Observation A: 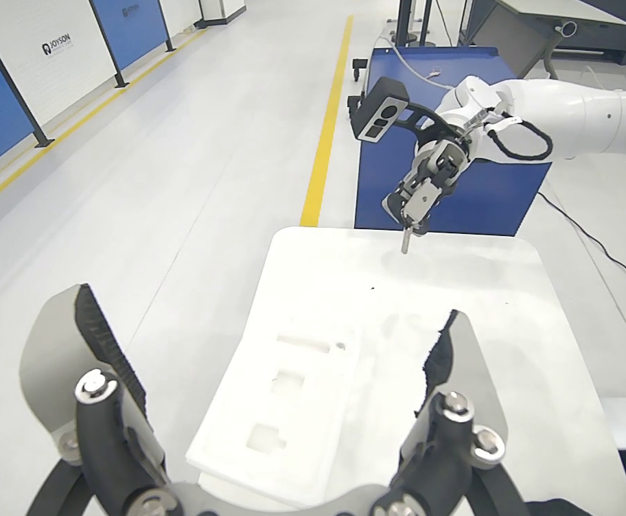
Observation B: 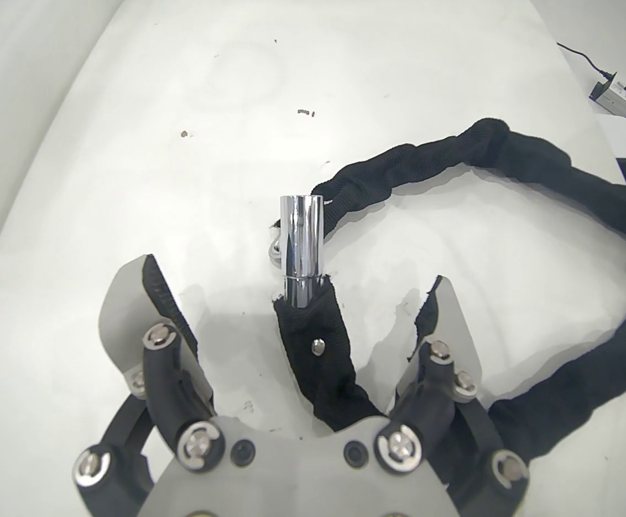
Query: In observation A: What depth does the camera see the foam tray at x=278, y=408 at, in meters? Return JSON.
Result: {"result_m": 0.47}
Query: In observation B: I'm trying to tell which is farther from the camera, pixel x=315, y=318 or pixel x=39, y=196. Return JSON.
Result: {"result": "pixel x=39, y=196"}
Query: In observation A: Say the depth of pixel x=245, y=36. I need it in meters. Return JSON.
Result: {"result_m": 4.93}
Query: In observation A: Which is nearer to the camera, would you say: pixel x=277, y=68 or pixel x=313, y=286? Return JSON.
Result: {"result": "pixel x=313, y=286"}
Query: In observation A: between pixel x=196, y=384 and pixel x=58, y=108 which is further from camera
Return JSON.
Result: {"result": "pixel x=58, y=108"}
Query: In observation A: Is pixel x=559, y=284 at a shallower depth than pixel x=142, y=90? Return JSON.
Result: {"result": true}
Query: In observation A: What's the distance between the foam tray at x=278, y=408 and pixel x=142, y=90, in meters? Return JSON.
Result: {"result_m": 4.19}
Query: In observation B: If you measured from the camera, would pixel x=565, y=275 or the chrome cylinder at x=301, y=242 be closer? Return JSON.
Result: {"result": "chrome cylinder at x=301, y=242"}
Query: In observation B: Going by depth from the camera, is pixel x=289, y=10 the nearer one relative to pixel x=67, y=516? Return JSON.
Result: {"result": false}
